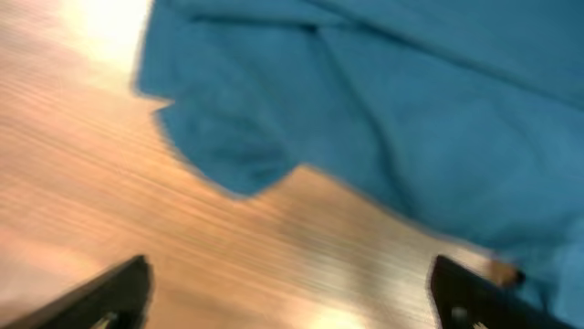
### the depth at the point at (306, 40)? Answer in a sentence.
The point at (306, 40) lies at roughly 255mm from the camera.

### What's the camera's distance to the point at (565, 279)? Answer in a sentence.
The estimated depth of the point at (565, 279) from the camera is 364mm.

### Need to know if the point at (206, 186) is further from the camera than the point at (471, 295). Answer yes or no.
yes

### Camera-to-point at (155, 15) range? Answer in a sentence.
The camera is separated from the point at (155, 15) by 233mm.

### Between the point at (565, 279) and the point at (471, 295), what's the distance? Answer in a sentence.
A string stretched from the point at (565, 279) to the point at (471, 295) would measure 426mm.

### How far off is the point at (148, 120) from whoever took this picture? Answer in a sentence.
The camera's distance to the point at (148, 120) comes out to 251mm.

### Estimate depth: the point at (326, 224). Answer in a sentence.
The camera depth at the point at (326, 224) is 299mm.

